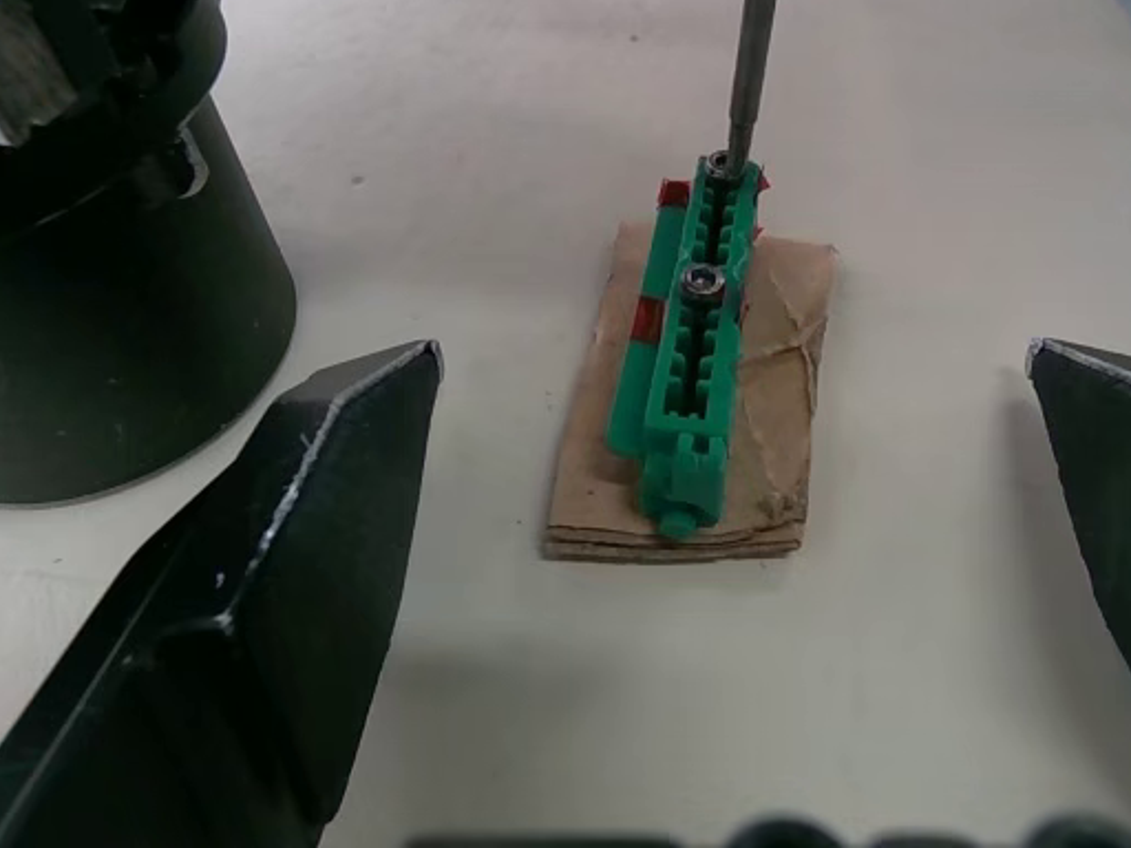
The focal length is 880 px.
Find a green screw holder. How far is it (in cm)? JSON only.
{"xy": [672, 411], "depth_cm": 9.0}
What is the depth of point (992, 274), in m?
0.12
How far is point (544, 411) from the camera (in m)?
0.11
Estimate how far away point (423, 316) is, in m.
0.12
